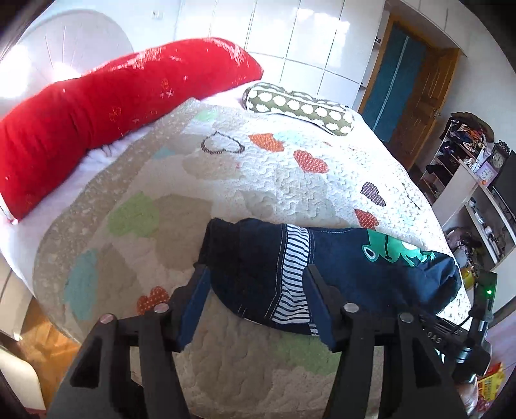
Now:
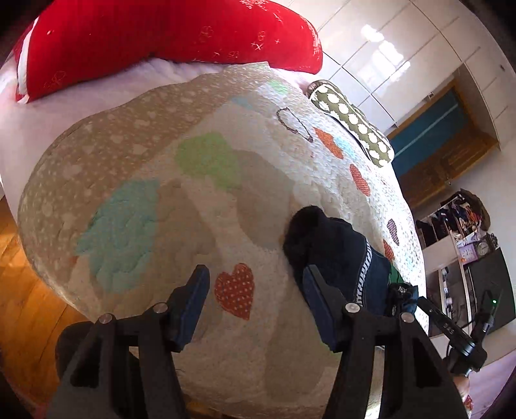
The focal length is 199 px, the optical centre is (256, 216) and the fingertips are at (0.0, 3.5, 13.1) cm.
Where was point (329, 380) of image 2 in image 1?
[288, 383]
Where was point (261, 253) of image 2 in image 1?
[176, 275]
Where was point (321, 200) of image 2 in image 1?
[247, 205]
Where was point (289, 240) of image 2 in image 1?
[200, 257]
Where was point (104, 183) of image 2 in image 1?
[69, 260]
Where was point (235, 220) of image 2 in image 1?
[154, 257]
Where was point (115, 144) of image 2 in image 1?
[72, 233]
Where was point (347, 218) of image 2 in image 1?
[288, 208]
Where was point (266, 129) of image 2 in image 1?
[184, 167]
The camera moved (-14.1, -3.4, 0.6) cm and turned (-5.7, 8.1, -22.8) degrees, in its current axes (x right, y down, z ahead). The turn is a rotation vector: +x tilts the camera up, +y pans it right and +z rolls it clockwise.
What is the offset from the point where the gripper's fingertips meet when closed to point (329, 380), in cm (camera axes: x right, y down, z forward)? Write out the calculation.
Same point in image 1: (288, 383)
Lens distortion: too large to triangulate
Depth by eye ≈ 16.0 cm
Right of the camera ≈ 8.5 cm
Down from the camera ≈ 19.0 cm
Offset = (right, down, depth) − fingertips = (8.5, 19.0, 16.0) − (0.0, 3.5, 13.1) = (8.5, 15.5, 2.9) cm
Between the fingers? no
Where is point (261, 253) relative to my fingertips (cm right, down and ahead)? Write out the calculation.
Same point in image 1: (176, 275)
Lens distortion: too large to triangulate
Depth by eye ≈ 19.1 cm
Right of the camera = (x − centre x) × depth / focal length = (261 − 256) × 19.1 / 199 = 0.5 cm
Down from the camera = (y − centre y) × depth / focal length = (253 − 216) × 19.1 / 199 = 3.6 cm
Offset = (right, down, depth) − fingertips = (0.5, 3.6, 19.1) − (0.0, 3.5, 13.1) = (0.5, 0.1, 6.0) cm
Between the fingers? no
